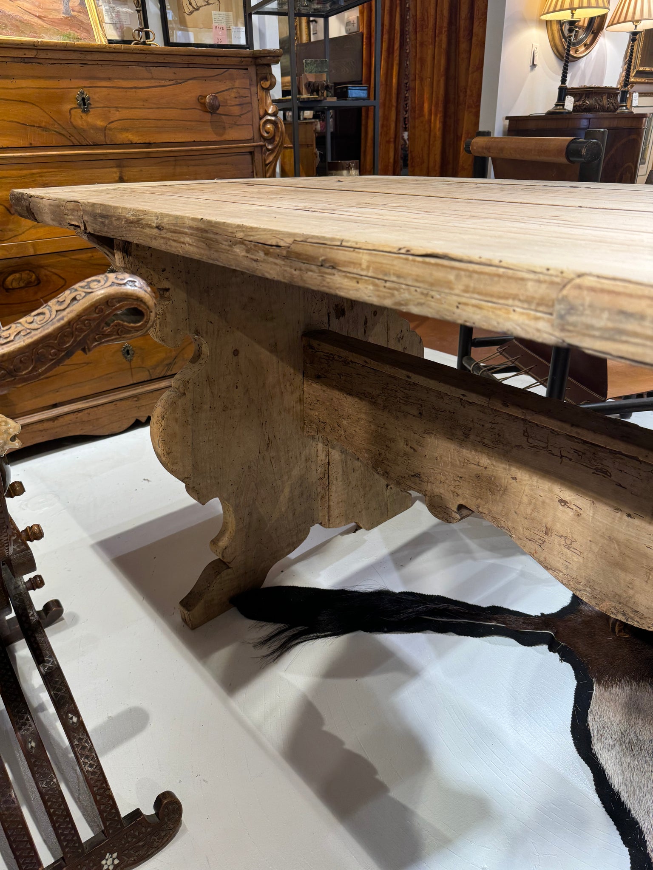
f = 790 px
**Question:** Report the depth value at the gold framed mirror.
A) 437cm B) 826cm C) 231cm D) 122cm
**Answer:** A

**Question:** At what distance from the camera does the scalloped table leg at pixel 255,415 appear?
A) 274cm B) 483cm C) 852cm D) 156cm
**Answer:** D

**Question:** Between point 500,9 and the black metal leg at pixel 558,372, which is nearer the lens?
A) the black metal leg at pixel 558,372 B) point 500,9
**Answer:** A

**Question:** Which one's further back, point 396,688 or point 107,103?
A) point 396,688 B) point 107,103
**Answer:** B

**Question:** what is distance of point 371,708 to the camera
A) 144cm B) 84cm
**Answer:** A

